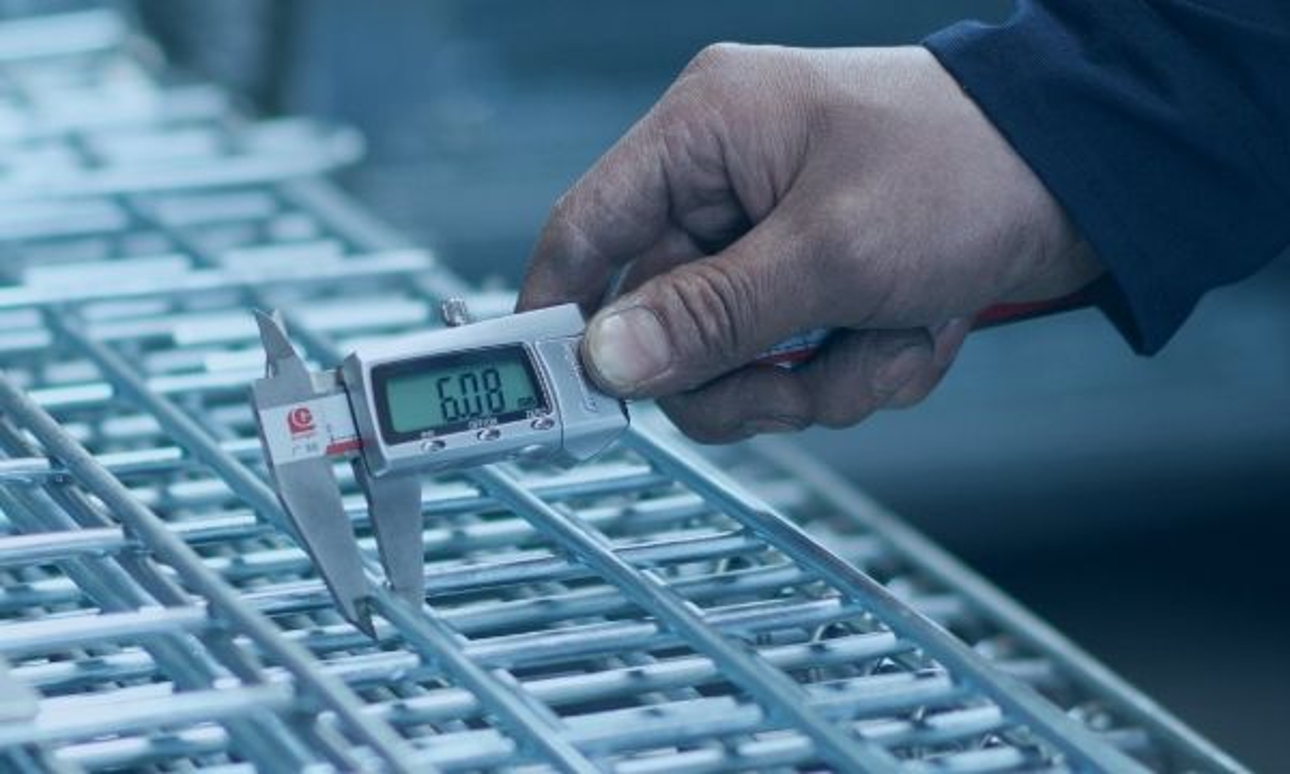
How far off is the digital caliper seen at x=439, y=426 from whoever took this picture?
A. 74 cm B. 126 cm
A.
